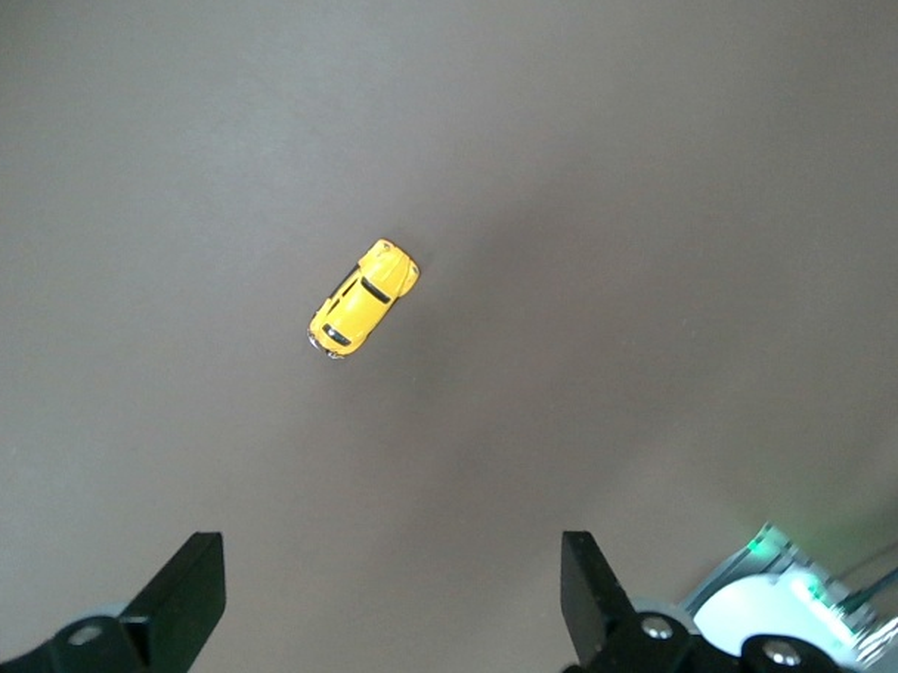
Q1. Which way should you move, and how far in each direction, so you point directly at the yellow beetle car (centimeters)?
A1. 2.8 cm left, then 7.6 cm up

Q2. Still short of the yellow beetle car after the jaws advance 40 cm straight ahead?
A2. no

